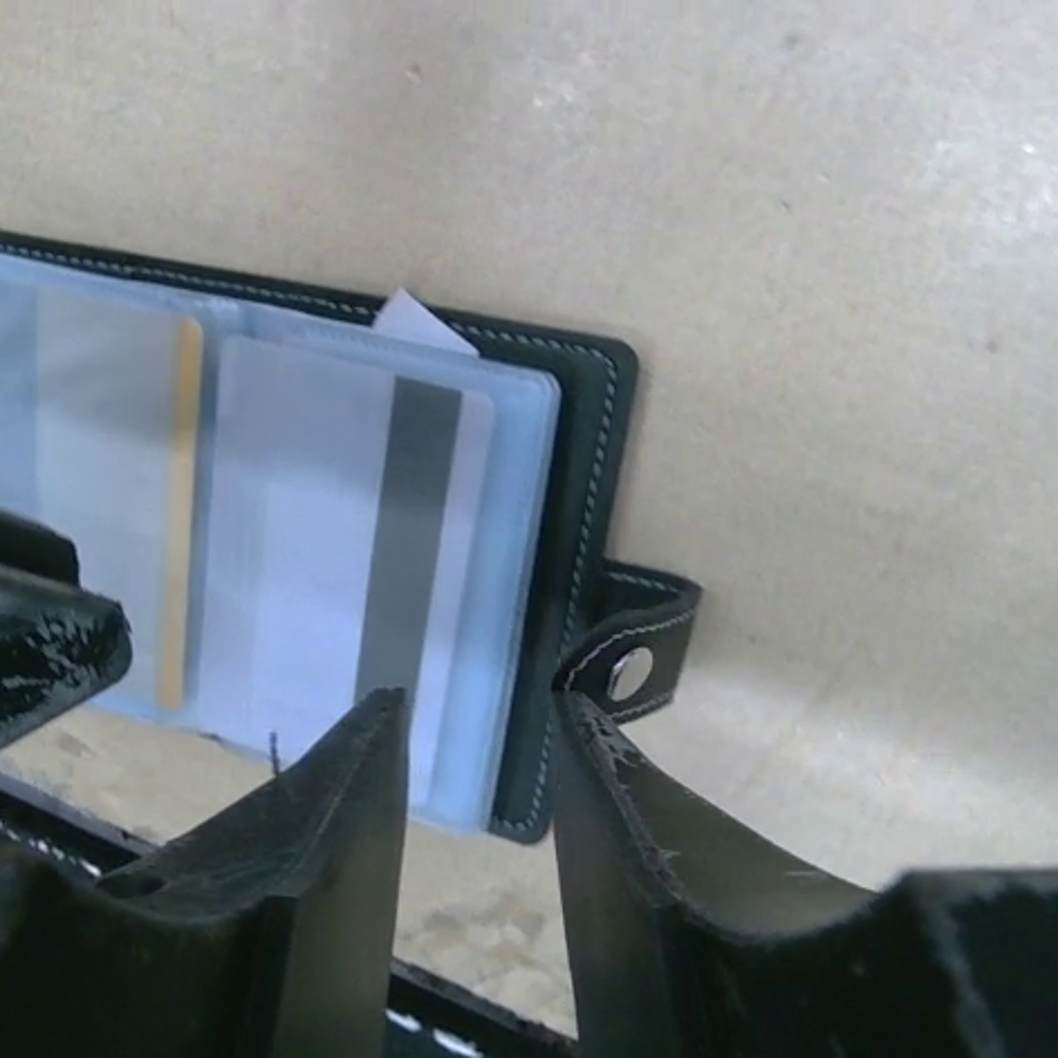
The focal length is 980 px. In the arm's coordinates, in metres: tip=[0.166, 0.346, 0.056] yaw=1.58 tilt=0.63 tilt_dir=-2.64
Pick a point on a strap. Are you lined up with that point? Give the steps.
Strap: at (606, 660)
Spot straight below the gripper: (541, 642)
Gap right in the image ≈ 0.017 m
Gap up in the image ≈ 0.008 m
Image right, in the arm's axes = (cos(yaw), sin(yaw)) = (cos(1.58), sin(1.58)) = (-0.009, 1.000)
Image up, in the arm's axes = (-sin(yaw), cos(yaw)) = (-1.000, -0.009)
Move = gap right × image right + gap up × image up = 0.017 × (-0.009, 1.000) + 0.008 × (-1.000, -0.009) = (-0.008, 0.017) m
Goal = tip + move = (0.166, 0.346) + (-0.008, 0.017) = (0.158, 0.363) m
Distance to move = √((-0.008)² + 0.017²) = 0.019 m
Lined up (within 0.02 m)? 0.019 < 0.02, so yes
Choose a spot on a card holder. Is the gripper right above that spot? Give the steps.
Card holder: at (294, 314)
Spot straight below the gripper: (541, 642)
Gap right in the image ≈ -0.047 m
Gap up in the image ≈ 0.058 m
Image right, in the arm's axes = (cos(yaw), sin(yaw)) = (cos(1.58), sin(1.58)) = (-0.009, 1.000)
Image up, in the arm's axes = (-sin(yaw), cos(yaw)) = (-1.000, -0.009)
Move = gap right × image right + gap up × image up = -0.047 × (-0.009, 1.000) + 0.058 × (-1.000, -0.009) = (-0.058, -0.048) m
Goal = tip + move = (0.166, 0.346) + (-0.058, -0.048) = (0.108, 0.298) m
Distance to move = √((-0.058)² + (-0.048)²) = 0.075 m
Lined up (within 0.02 m)? 0.075 ≥ 0.02, so no
